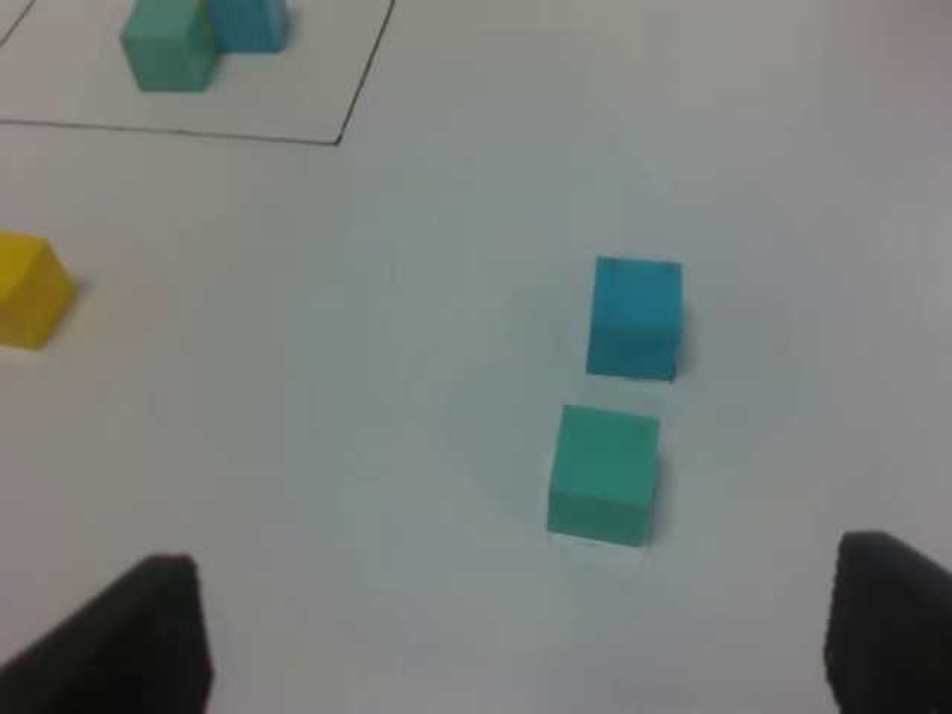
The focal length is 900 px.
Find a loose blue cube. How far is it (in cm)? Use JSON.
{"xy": [637, 314], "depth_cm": 40.5}
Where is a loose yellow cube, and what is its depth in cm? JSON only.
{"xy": [29, 290], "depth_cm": 43.8}
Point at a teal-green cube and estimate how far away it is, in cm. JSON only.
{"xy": [604, 473], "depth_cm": 35.9}
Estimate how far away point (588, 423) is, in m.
0.373
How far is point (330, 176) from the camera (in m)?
0.526
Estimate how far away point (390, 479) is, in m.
0.401
